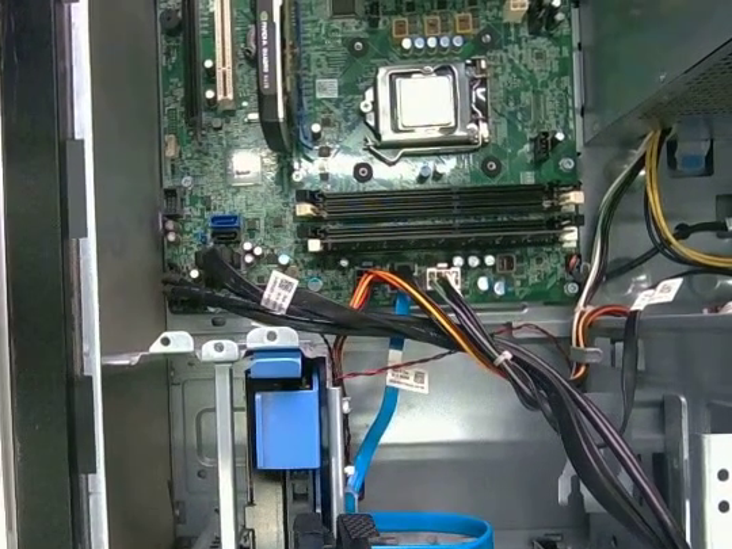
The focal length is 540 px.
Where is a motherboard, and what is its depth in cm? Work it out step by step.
Position in the image: (346, 136)
Edges: (163, 152), (576, 152)
Apparent size = 576 − 163 = 413 px
Real size ≈ 24.5 cm
Depth = focal length × real size / apparent size = 540 × 24.5 / 413 = 32.0 cm
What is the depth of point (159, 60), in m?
0.326
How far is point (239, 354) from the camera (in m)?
0.181
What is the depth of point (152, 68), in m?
0.315
